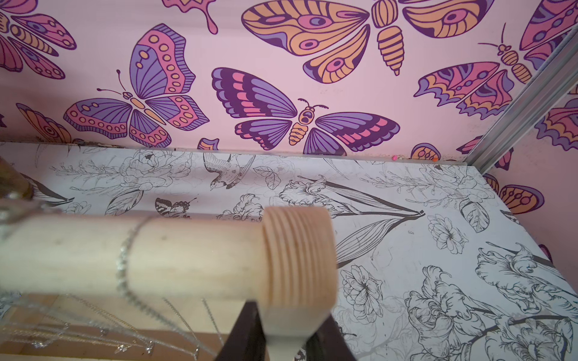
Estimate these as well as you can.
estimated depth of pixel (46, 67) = 0.358 metres
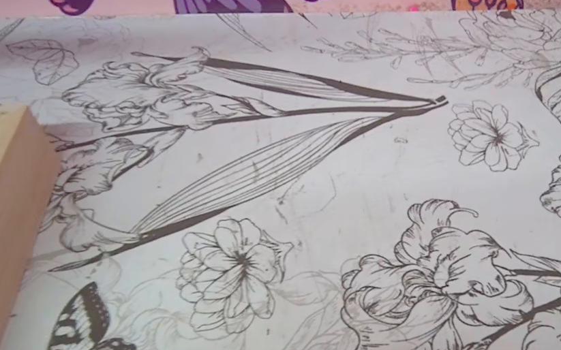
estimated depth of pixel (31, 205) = 0.261 metres
